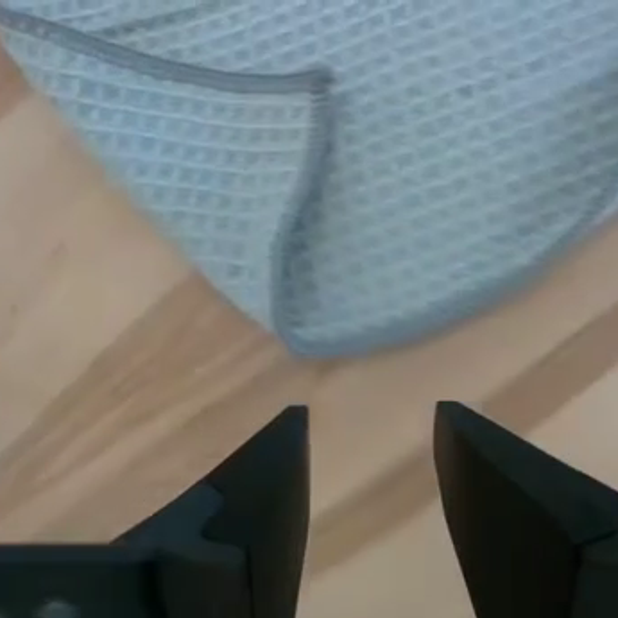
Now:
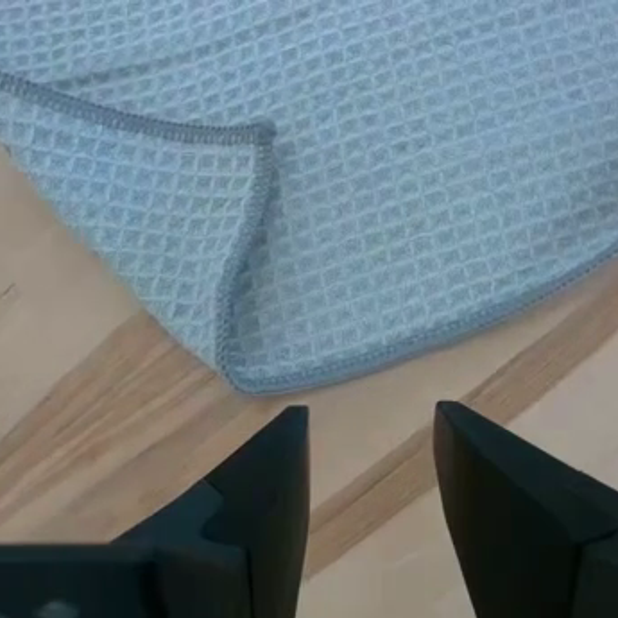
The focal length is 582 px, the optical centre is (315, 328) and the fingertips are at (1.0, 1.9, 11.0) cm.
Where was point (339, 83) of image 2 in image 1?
[399, 22]
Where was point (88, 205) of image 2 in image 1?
[137, 161]
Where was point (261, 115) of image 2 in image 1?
[318, 61]
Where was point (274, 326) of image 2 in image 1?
[332, 286]
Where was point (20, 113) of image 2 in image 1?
[65, 64]
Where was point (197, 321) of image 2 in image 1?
[252, 282]
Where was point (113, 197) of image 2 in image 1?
[163, 153]
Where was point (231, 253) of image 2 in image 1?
[286, 210]
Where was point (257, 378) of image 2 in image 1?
[315, 340]
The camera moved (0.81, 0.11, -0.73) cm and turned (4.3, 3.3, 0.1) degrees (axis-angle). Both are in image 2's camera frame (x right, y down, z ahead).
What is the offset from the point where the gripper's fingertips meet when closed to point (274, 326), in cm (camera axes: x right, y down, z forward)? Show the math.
Same point in image 1: (332, 286)
Lens distortion: small
With the camera's turn undone = (332, 286) rotated by (-4.3, -3.3, -0.1) degrees = (298, 330)
Disparity in x = 298 - 274 = 24 px
Pixels from centre = 298 - 315 = -17 px
Depth = (focal length * move right - pixels from centre * move ahead) / disparity = (582 * 0.81 - (-17) * (-0.73)) / 24 = (471.42 - 12.41) / 24 = 459.01 / 24 = 19.1 cm
Right of the camera = (x - centre x) * depth / focal length = (274 - 315) * 19.1 / 582 = -1.3 cm
Down from the camera = (y - centre y) * depth / focal length = (326 - 328) * 19.1 / 582 = -0.1 cm
From the fingertips = (right, down, depth) - fingertips = (-1.3, -0.1, 19.1) - (1.0, 1.9, 11.0) = (-2.3, -2.0, 8.1) cm
Between the fingers? no
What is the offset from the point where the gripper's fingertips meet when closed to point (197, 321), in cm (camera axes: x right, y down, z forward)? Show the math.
Same point in image 1: (252, 282)
Lens distortion: small
With the camera's turn undone = (252, 282) rotated by (-4.3, -3.3, -0.1) degrees = (218, 326)
Disparity in x = 218 - 197 = 21 px
Pixels from centre = 218 - 315 = -97 px
Depth = (focal length * move right - pixels from centre * move ahead) / disparity = (582 * 0.81 - (-97) * (-0.73)) / 21 = (471.42 - 70.81) / 21 = 400.61 / 21 = 19.1 cm
Right of the camera = (x - centre x) * depth / focal length = (197 - 315) * 19.1 / 582 = -3.9 cm
Down from the camera = (y - centre y) * depth / focal length = (321 - 328) * 19.1 / 582 = -0.2 cm
From the fingertips = (right, down, depth) - fingertips = (-3.9, -0.2, 19.1) - (1.0, 1.9, 11.0) = (-4.9, -2.1, 8.1) cm
Between the fingers? no
